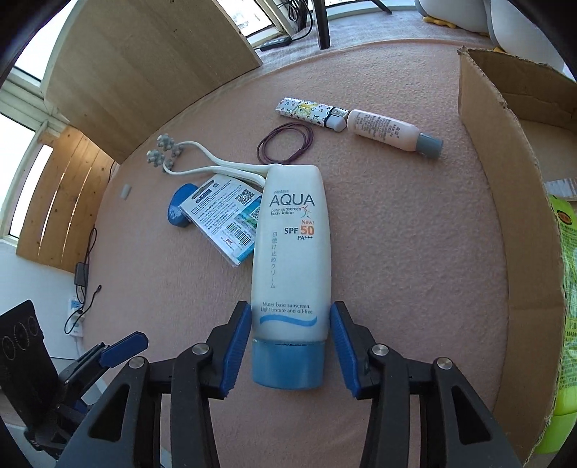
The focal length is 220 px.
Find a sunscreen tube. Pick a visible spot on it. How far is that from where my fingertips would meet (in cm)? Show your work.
Where the fingertips would meet: pixel (291, 310), depth ≈ 12.9 cm
Sunscreen tube: pixel (291, 264), depth ≈ 12.3 cm
Ahead = object depth - fingertip depth = 12.3 - 12.9 = -0.6 cm
Right of the fingertips ≈ 0.0 cm
Down from the fingertips ≈ -2.9 cm
Distance = √(ahead² + right² + down²) = √((-0.6)² + 0.0² + (-2.9)²) = 3.0 cm
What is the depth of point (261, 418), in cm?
13.3
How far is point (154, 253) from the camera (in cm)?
24.9
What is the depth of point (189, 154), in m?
0.27
